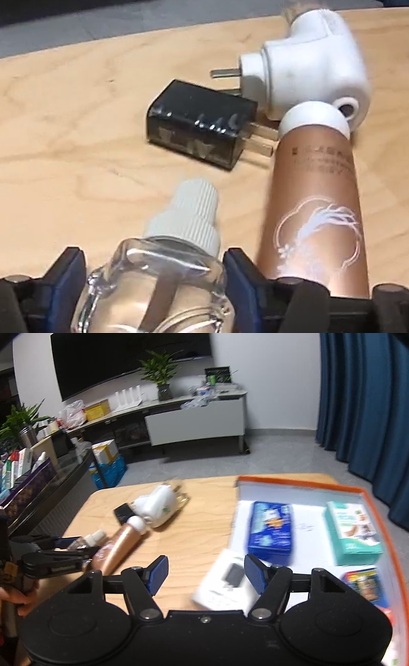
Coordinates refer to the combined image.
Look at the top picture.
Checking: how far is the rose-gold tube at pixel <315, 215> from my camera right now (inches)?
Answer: Around 6.4 inches.
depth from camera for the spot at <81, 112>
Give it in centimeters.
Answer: Looks like 24.6 centimeters.
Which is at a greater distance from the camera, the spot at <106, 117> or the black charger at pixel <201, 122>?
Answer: the spot at <106, 117>
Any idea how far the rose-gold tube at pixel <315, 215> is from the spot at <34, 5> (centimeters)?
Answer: Looks like 128.1 centimeters.
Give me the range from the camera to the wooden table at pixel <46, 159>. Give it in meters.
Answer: Roughly 0.217 meters.
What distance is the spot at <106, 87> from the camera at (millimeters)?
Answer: 264 millimeters or so.
